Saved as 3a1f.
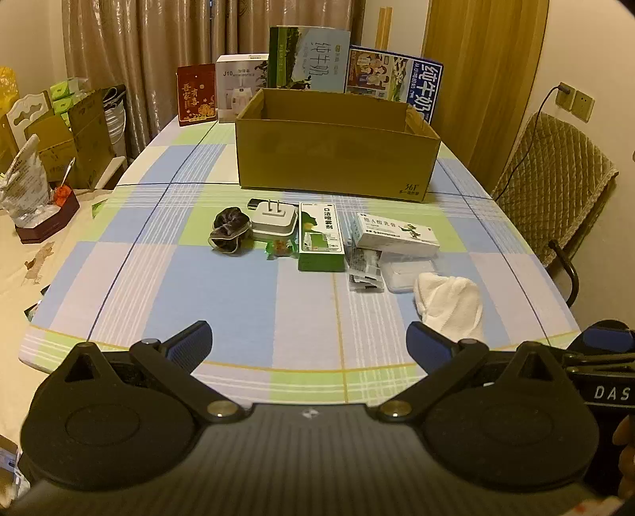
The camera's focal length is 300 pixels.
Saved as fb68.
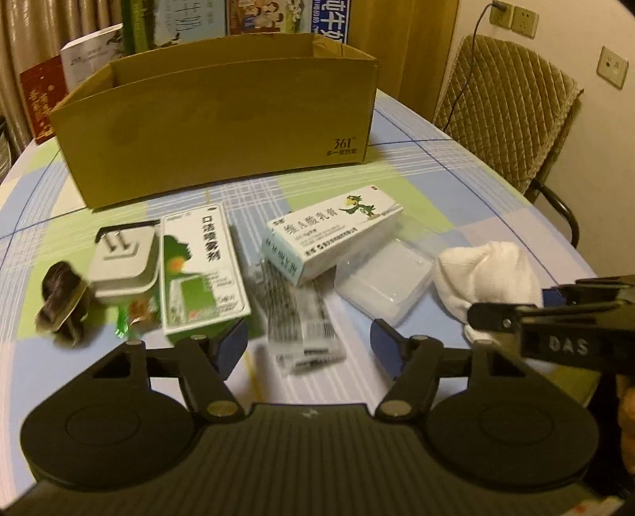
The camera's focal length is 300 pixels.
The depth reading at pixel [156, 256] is 0.210 metres.
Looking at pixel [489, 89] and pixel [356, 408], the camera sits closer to pixel [356, 408].
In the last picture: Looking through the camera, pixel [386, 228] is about 0.241 metres away.
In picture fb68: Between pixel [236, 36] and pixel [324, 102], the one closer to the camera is pixel [324, 102].
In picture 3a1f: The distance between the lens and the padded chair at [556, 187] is 0.706 metres.
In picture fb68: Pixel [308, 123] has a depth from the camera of 0.286 metres.
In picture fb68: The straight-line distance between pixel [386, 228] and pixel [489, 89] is 0.775 metres.
